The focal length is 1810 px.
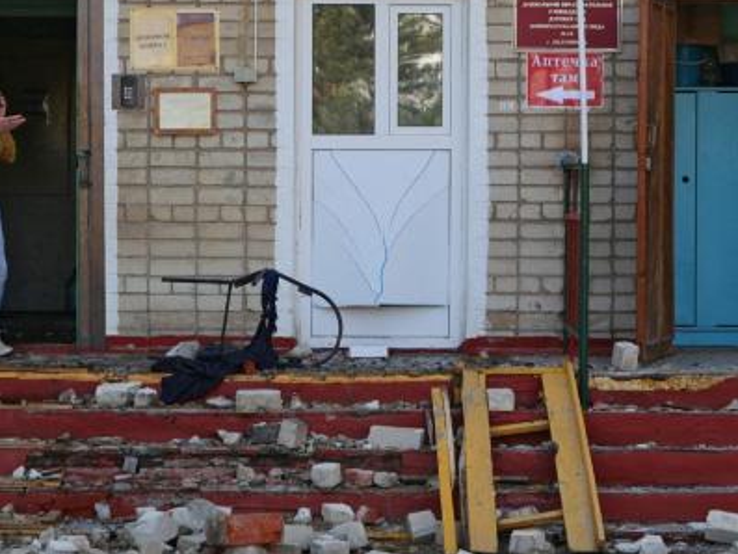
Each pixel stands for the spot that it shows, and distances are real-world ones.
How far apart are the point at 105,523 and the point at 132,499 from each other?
7.2 inches

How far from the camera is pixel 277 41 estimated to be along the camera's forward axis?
33.0 feet

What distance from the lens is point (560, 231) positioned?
10.0m

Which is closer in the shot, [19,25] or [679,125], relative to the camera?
[679,125]

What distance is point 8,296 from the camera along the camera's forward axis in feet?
44.1

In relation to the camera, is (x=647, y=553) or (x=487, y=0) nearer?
(x=647, y=553)

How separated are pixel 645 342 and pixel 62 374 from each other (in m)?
3.07

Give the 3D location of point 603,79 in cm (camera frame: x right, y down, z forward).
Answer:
(130, -110, 1010)

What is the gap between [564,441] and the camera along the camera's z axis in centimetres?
842

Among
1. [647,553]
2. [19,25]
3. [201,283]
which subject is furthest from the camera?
[19,25]

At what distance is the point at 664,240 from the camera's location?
991 centimetres

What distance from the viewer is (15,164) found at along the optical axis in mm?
13593

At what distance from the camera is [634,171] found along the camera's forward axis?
1006cm

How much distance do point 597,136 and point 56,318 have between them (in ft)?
15.8

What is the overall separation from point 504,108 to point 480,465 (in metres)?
2.60

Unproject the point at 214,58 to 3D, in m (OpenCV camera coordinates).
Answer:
(-0.85, -1.21, 10.04)

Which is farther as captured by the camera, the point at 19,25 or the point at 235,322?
the point at 19,25

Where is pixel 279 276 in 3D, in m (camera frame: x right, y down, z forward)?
(-0.46, 0.00, 9.38)

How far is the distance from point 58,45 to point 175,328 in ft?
14.2

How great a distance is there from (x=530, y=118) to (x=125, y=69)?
2259mm

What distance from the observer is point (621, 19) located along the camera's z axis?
10.1 meters

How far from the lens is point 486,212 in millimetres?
10061

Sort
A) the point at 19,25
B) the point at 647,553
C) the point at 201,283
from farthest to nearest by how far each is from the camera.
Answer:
the point at 19,25 > the point at 201,283 > the point at 647,553
